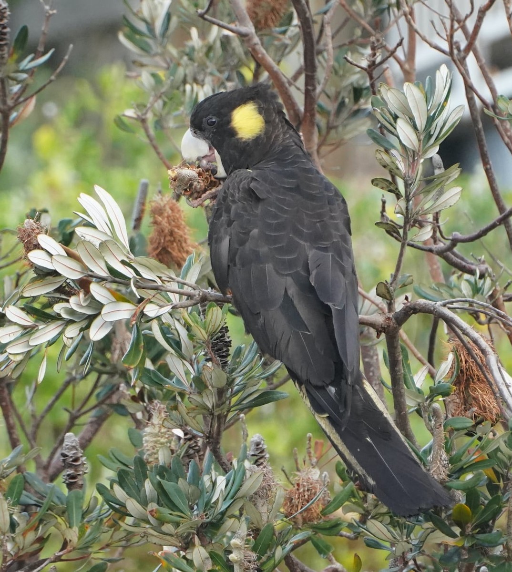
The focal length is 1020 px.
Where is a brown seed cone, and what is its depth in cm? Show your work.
Pixel: (472, 387)
Opposite edges: (457, 340), (479, 417)
Size in pixels = sqrt((479 - 457)^2 + (417 - 340)^2) = 80 px
Actual size ≈ 8.9 cm
Distance from the camera = focal length * actual size / size in pixels = 1020 * 8.9 / 80 = 113.5 cm
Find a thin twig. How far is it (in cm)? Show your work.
Pixel: (47, 81)
Opposite edges: (13, 107), (72, 49)
Size in pixels = sqrt((72 - 13)^2 + (107 - 49)^2) = 83 px
Actual size ≈ 11.5 cm
Distance from the camera = focal length * actual size / size in pixels = 1020 * 11.5 / 83 = 141.3 cm
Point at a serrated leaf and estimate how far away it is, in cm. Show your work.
Pixel: (114, 215)
Opposite edges: (97, 185), (128, 251)
Size in pixels = sqrt((128 - 97)^2 + (251 - 185)^2) = 73 px
Actual size ≈ 8.2 cm
Distance from the camera = focal length * actual size / size in pixels = 1020 * 8.2 / 73 = 114.6 cm
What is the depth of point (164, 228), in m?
1.34
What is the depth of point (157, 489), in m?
1.05
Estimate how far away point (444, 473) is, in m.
1.06
